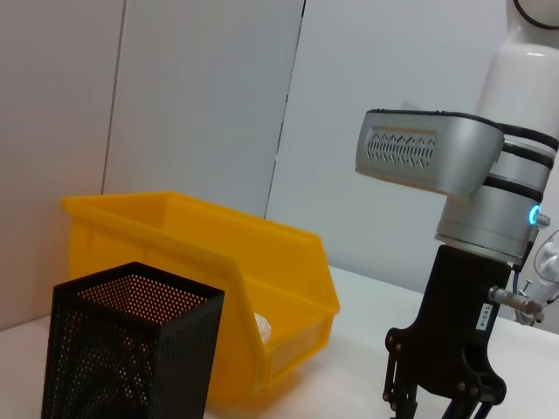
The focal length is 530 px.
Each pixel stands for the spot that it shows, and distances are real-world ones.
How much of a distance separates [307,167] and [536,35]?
53.9cm

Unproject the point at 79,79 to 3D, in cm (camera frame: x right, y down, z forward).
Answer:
(-16.9, -11.5, 46.6)

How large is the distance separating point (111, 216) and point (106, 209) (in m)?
0.062

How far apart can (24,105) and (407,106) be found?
0.553 meters

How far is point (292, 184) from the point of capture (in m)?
0.875

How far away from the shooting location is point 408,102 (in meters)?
0.799

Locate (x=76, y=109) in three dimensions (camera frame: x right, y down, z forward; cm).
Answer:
(-17.3, -9.0, 47.0)

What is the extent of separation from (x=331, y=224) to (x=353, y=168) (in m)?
0.098

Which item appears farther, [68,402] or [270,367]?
[270,367]

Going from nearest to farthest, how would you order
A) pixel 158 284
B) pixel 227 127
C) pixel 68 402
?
pixel 68 402 < pixel 158 284 < pixel 227 127

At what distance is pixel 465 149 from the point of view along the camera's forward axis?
0.297 m

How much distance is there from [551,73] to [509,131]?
4.2 centimetres

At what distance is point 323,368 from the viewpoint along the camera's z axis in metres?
0.494

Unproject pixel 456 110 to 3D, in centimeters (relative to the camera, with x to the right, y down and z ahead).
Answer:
(26.7, -14.8, 78.1)

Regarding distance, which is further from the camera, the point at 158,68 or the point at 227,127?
the point at 227,127

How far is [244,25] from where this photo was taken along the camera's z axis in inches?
27.10

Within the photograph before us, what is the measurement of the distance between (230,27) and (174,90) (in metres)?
0.131

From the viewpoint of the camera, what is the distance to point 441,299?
34.0 cm

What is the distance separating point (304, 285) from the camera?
48.8cm

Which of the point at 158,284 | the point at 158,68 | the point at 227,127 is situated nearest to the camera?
the point at 158,284

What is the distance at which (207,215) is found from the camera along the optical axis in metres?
0.536

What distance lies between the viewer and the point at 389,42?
0.798 meters

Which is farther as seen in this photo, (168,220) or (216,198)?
(216,198)
